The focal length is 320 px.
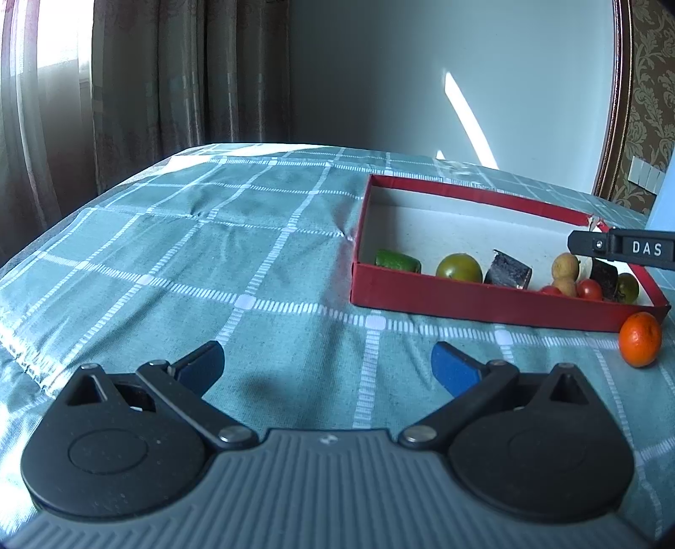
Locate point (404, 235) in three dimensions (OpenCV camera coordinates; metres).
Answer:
(0.073, -0.031, 0.294)

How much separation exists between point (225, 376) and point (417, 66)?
1150mm

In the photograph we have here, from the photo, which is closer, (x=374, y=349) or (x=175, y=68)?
(x=374, y=349)

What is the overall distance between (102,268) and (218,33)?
88.1cm

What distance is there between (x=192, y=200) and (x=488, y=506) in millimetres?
387

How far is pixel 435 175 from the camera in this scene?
1.583 ft

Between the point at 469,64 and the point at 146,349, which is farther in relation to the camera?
the point at 469,64

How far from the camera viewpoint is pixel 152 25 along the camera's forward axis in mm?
539

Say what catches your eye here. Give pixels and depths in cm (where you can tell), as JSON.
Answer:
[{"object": "green tomato", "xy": [459, 267], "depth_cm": 20.2}, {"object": "dark cut chunk", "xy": [507, 270], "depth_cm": 19.8}, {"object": "teal checked tablecloth", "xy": [169, 270], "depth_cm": 23.4}, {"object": "small orange mandarin", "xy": [640, 339]}]

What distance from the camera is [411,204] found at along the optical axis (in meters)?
0.35

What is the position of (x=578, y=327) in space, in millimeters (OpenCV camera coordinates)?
(194, 47, 183)

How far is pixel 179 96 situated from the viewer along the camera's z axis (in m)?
0.69

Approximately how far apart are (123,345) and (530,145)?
46.91 inches

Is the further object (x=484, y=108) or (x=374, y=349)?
(x=484, y=108)

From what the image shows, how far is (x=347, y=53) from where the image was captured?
3.254ft

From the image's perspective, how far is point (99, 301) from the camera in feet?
0.64

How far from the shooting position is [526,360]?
16.9cm

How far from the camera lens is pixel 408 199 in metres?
0.34
